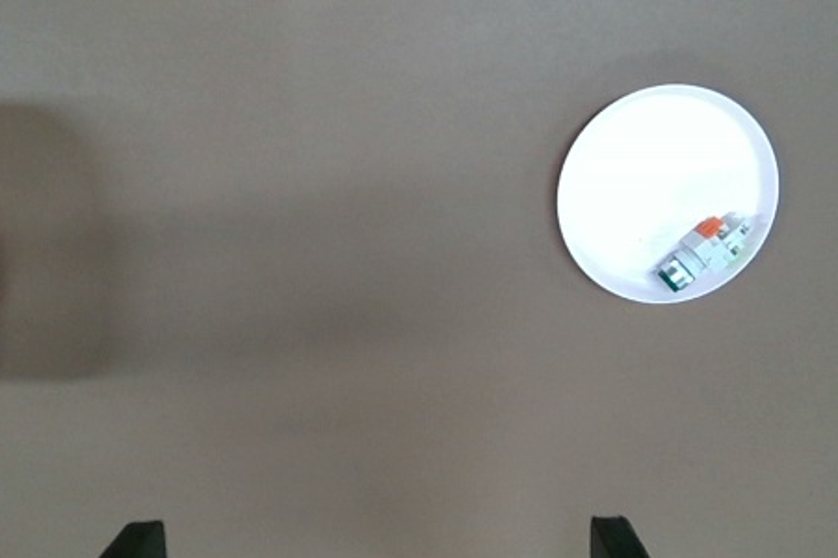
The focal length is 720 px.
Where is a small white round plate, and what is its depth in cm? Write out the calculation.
Position in the image: (675, 155)
Edges: (558, 193), (777, 193)
Size in the image = 777 - 558 = 219 px
Physical size ≈ 18.5 cm
Depth = focal length × physical size / size in the image = 720 × 18.5 / 219 = 60.8 cm
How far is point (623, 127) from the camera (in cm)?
60.0
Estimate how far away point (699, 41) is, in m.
0.59
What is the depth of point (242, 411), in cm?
67.7
